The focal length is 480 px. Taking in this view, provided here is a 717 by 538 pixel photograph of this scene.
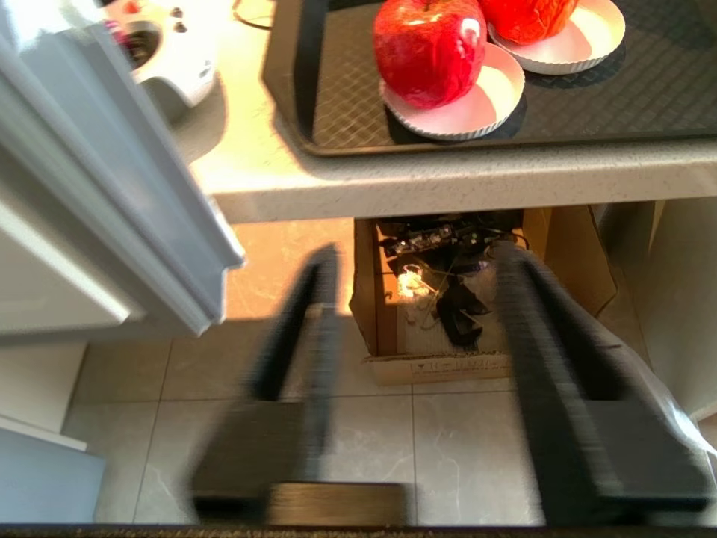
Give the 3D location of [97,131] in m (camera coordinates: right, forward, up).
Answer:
(-0.118, 0.221, 0.062)

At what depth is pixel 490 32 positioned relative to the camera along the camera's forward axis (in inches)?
15.04

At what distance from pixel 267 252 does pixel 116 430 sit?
0.567 meters

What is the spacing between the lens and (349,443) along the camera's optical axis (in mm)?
1064

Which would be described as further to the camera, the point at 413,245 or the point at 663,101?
the point at 413,245

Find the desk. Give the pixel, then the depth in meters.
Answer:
[495,179], 0.338 meters

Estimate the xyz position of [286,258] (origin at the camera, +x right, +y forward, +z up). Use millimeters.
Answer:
(-197, 1330, 30)

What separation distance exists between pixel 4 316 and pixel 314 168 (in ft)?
0.742

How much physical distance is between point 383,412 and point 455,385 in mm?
179

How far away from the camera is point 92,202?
0.746ft

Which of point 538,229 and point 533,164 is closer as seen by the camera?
point 533,164

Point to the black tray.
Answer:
[646, 89]

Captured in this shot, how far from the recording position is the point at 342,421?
3.569 feet

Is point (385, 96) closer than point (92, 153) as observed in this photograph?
No

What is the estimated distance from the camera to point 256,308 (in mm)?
1264

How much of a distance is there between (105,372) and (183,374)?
20.1cm

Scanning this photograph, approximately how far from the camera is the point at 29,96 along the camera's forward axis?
0.184 meters

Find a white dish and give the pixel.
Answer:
(474, 104)

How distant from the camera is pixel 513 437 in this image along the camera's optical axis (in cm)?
103.1

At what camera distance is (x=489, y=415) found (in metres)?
1.060
